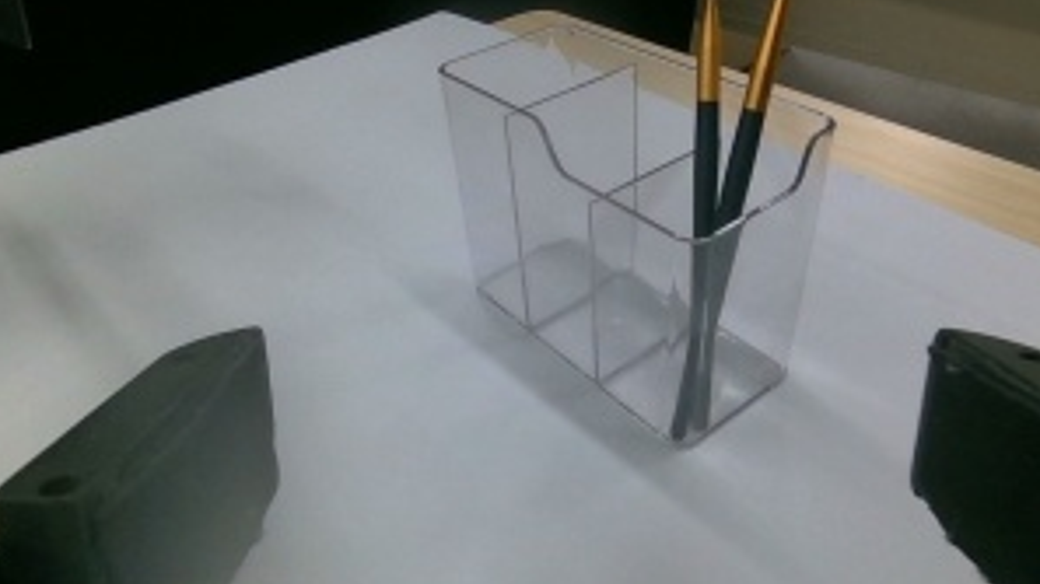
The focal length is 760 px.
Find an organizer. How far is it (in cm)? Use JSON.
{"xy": [628, 288], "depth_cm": 23.3}
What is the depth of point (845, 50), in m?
1.480
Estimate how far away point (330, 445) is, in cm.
27.0
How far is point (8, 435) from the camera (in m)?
0.288
